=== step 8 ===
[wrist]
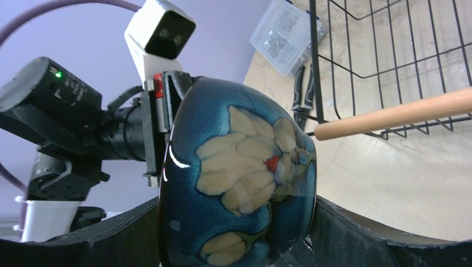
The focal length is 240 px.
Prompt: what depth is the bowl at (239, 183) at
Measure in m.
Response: 0.092 m

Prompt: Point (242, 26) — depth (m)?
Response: 0.695 m

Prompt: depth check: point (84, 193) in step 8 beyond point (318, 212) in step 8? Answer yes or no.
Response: yes

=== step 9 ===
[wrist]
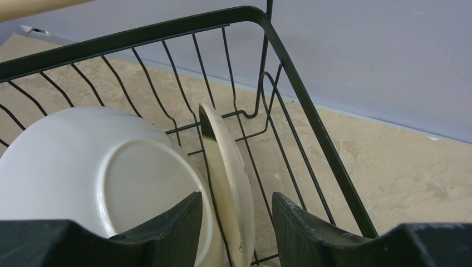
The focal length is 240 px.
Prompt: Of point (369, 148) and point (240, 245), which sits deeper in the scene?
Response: point (369, 148)

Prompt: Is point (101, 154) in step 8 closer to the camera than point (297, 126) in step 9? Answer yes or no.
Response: yes

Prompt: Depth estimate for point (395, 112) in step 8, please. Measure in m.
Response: 0.205 m

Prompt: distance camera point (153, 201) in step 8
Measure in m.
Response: 0.118 m

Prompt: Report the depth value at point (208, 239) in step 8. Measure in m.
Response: 0.090 m

